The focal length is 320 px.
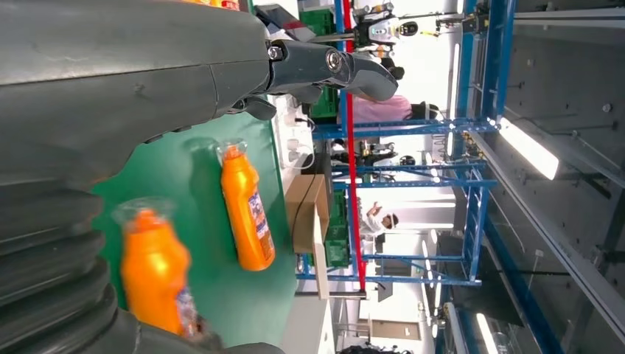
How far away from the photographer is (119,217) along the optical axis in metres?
0.374

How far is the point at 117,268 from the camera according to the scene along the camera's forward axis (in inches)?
15.20

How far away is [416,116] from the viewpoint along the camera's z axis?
2412mm
